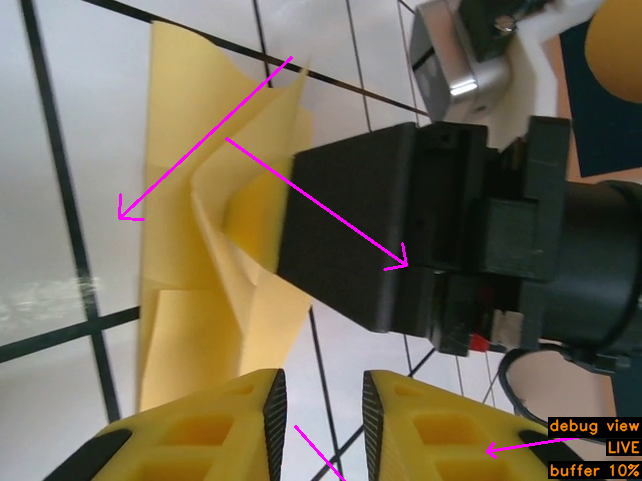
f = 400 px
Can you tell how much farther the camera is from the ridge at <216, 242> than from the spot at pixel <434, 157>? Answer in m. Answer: 0.033 m.
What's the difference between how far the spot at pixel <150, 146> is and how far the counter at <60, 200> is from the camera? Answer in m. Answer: 0.025 m.
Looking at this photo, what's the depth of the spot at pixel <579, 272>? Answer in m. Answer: 0.109 m.
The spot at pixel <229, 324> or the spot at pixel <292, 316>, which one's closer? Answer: The spot at pixel <229, 324>.
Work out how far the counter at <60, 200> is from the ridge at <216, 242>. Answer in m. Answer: 0.052 m.
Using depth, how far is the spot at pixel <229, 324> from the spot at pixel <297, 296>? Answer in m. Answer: 0.043 m.
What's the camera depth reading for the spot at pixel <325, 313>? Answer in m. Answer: 0.206 m.
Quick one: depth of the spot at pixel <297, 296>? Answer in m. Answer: 0.188 m.
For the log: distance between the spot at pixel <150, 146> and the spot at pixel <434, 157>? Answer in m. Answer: 0.093 m.
